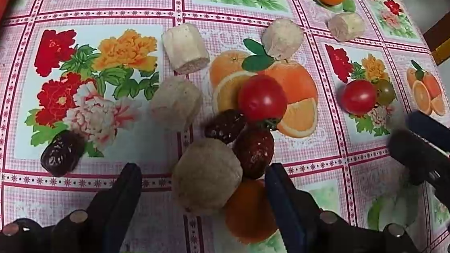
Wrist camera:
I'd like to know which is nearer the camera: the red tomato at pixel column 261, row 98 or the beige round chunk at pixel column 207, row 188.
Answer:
Closer: the beige round chunk
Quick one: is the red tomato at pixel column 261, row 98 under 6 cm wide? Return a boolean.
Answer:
True
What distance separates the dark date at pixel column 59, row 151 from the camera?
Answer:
Roughly 11.3 cm.
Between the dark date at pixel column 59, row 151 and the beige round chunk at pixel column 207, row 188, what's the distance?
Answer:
Looks like 7.9 cm.
